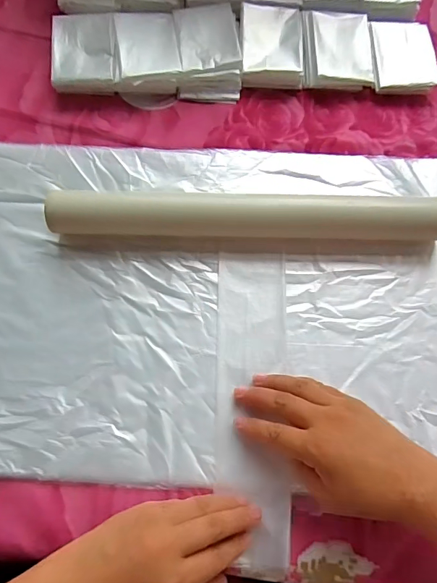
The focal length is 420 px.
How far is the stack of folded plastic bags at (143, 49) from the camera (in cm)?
43.8
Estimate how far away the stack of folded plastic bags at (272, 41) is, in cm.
44.3
